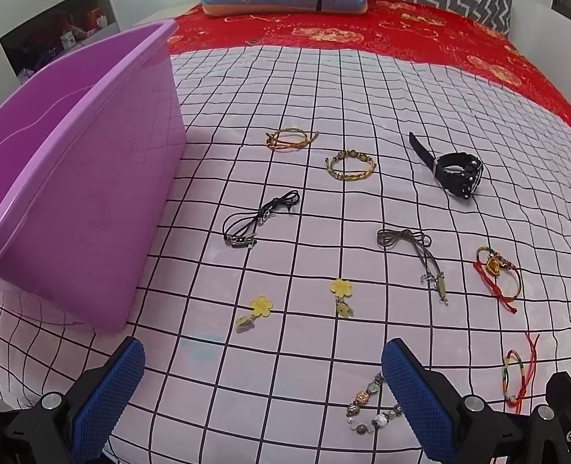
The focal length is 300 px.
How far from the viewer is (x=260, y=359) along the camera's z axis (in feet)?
0.782

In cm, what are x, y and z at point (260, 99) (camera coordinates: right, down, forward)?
(-4.0, -23.5, 48.2)

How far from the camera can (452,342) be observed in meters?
0.238

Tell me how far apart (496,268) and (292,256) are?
237 millimetres

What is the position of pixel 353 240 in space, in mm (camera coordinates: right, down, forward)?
(73, 9, 309)

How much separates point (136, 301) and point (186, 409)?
0.399ft

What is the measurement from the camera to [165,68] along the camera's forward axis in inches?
11.31

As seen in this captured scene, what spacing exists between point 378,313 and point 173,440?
21.8 cm

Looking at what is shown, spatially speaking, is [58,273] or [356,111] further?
[356,111]

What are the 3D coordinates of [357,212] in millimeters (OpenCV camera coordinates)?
(82, -23, 331)

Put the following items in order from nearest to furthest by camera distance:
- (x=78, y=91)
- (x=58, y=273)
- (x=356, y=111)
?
(x=58, y=273), (x=78, y=91), (x=356, y=111)

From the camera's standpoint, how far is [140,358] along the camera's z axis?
0.101m

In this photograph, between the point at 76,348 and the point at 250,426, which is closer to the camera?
the point at 250,426

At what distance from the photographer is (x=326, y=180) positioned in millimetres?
361

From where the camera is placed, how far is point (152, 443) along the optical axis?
0.617 feet

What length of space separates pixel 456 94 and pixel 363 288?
0.547 meters

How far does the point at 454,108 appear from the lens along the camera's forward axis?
491mm

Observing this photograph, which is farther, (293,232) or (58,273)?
(293,232)

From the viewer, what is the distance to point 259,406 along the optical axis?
0.700ft

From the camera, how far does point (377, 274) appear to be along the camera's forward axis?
283 mm

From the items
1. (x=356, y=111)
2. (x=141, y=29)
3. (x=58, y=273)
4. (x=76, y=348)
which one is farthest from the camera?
(x=356, y=111)

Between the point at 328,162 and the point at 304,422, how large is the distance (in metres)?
0.303

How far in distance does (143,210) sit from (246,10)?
1.052 m
